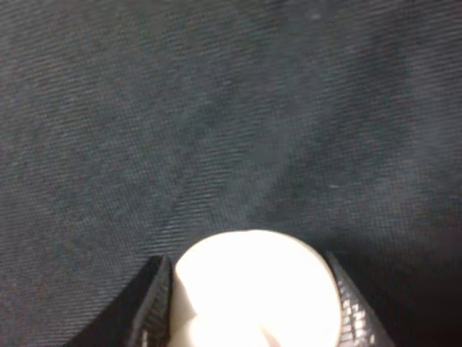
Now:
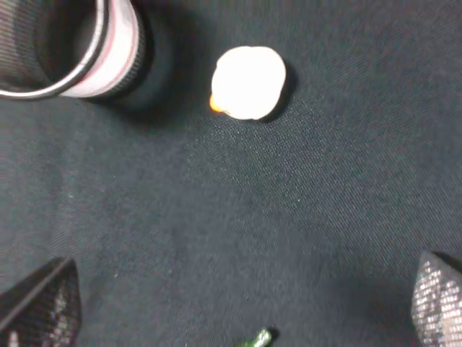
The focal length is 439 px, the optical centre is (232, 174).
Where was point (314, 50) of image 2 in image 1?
out of view
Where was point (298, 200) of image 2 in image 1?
out of view
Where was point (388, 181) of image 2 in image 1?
out of view
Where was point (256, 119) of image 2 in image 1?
out of view
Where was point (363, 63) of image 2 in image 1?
out of view
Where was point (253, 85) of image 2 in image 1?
out of view
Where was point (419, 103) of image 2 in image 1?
out of view
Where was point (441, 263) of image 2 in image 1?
on the gripper
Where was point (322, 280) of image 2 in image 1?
out of view
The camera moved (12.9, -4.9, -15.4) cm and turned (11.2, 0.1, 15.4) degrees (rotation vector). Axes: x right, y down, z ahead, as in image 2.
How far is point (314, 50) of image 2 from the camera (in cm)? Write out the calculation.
In image 1: out of view, so can't triangulate
Depth by eye: about 30.2 cm
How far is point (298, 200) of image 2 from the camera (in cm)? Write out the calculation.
In image 1: out of view, so can't triangulate
Depth by eye: about 31.7 cm
